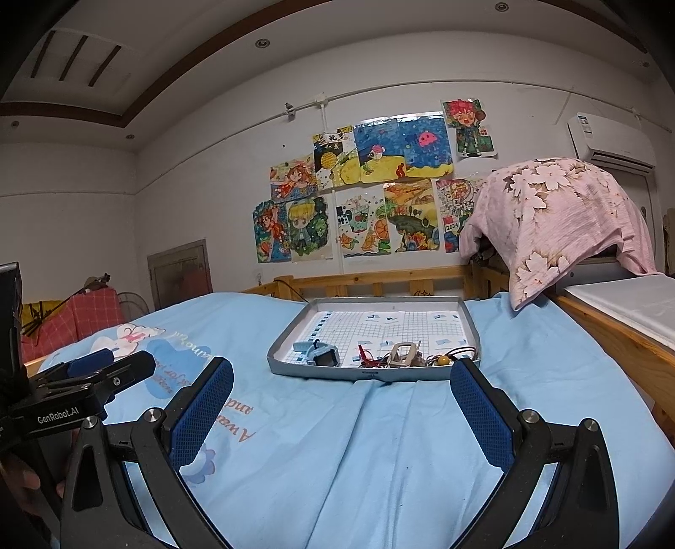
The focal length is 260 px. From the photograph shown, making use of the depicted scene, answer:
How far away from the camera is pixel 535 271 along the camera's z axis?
1.321ft

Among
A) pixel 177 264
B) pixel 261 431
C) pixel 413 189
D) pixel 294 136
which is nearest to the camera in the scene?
pixel 261 431

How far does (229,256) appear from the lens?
5.386 ft

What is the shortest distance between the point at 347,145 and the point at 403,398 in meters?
1.327

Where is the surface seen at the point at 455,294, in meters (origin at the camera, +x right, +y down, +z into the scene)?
(0.579, 0.050, 1.210)

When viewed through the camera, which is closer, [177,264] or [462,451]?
[462,451]

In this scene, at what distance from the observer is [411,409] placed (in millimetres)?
271

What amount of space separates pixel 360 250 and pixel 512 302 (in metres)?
0.992

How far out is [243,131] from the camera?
4.791ft

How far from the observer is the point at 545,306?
15.03 inches

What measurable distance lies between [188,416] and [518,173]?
762mm

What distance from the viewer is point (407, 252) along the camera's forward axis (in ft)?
4.215

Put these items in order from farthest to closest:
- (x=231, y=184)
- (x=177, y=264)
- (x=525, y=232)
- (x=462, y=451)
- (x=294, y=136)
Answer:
(x=177, y=264)
(x=231, y=184)
(x=294, y=136)
(x=525, y=232)
(x=462, y=451)

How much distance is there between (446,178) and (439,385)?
1154mm

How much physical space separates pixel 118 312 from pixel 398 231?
222.3 centimetres

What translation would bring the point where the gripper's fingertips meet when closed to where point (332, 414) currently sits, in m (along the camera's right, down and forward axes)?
(-0.010, 0.117, 0.152)

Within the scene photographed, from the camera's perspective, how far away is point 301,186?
1.402 metres

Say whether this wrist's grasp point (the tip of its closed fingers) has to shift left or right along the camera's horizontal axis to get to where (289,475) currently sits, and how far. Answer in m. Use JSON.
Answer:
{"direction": "left", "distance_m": 0.046}

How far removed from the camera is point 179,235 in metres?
1.785

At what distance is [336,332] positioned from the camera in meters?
0.524

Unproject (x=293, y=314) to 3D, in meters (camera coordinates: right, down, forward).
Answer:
(-0.110, 0.070, 0.610)

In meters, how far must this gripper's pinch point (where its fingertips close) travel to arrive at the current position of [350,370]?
0.256

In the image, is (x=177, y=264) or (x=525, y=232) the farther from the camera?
(x=177, y=264)

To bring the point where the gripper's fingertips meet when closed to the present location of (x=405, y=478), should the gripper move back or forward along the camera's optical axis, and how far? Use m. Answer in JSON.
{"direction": "forward", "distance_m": 0.041}

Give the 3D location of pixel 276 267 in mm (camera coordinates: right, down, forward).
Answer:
(-381, -102, 1537)

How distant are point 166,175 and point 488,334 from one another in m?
2.468
